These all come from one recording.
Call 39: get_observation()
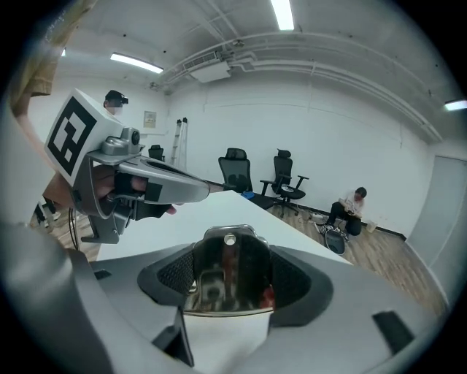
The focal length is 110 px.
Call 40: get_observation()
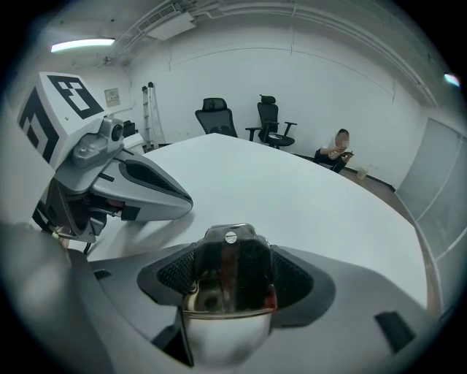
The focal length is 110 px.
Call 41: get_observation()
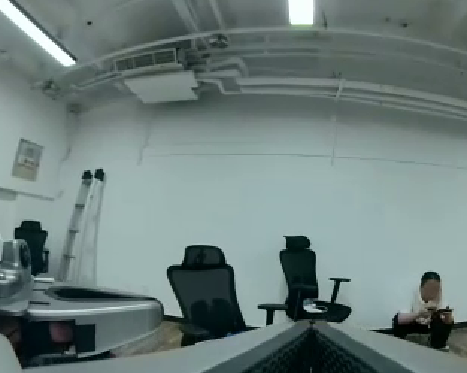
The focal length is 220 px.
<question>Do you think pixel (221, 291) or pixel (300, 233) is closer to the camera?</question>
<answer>pixel (221, 291)</answer>
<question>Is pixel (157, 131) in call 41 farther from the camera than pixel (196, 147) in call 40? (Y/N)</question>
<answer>Y</answer>
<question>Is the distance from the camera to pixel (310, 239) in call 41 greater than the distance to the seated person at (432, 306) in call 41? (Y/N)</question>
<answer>Y</answer>
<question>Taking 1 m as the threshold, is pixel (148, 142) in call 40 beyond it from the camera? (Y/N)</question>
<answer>Y</answer>
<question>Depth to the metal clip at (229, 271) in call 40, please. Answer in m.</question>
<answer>0.07 m</answer>
